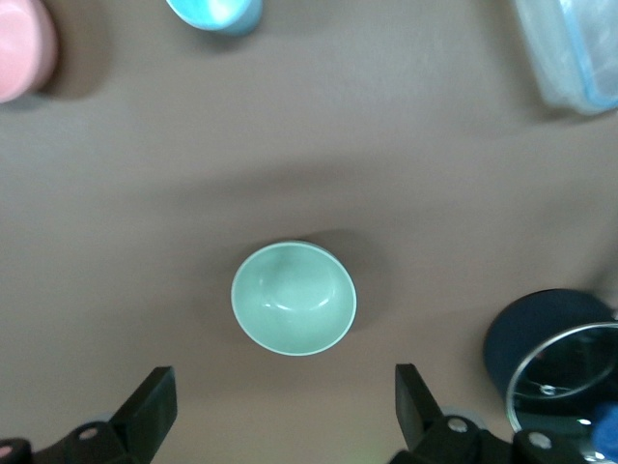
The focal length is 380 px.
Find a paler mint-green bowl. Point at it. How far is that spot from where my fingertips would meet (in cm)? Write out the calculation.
Where the fingertips would meet: pixel (286, 369), depth ≈ 16.4 cm
Paler mint-green bowl: pixel (293, 290), depth ≈ 45.1 cm
Ahead = object depth − fingertip depth = 45.1 − 16.4 = 28.7 cm
Right of the fingertips ≈ -1.1 cm
Down from the fingertips ≈ 0.9 cm
Straight-line distance = √(ahead² + right² + down²) = √(28.7² + (-1.1)² + 0.9²) = 28.7 cm
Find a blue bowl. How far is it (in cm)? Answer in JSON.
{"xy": [224, 16], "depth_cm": 35.4}
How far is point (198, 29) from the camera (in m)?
0.371
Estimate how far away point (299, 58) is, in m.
0.372
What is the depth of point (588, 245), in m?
0.406
